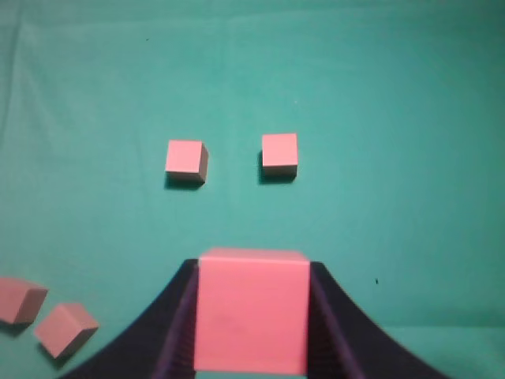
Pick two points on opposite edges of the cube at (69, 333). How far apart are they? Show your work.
Real size ≈ 3.7 cm
Opposite edges: (50, 314), (81, 345)
Size in pixels = √((81 - 50)² + (345 - 314)²) = 44 px
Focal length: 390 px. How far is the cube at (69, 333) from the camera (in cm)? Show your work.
Distance = focal length · real size / size in pixels = 390 · 3.7 / 44 = 32.8 cm
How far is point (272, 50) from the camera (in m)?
0.405
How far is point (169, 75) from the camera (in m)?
0.406
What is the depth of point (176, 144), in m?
0.350
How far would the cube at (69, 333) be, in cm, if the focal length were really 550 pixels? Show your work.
Distance = focal length · real size / size in pixels = 550 · 3.7 / 44 = 46.2 cm
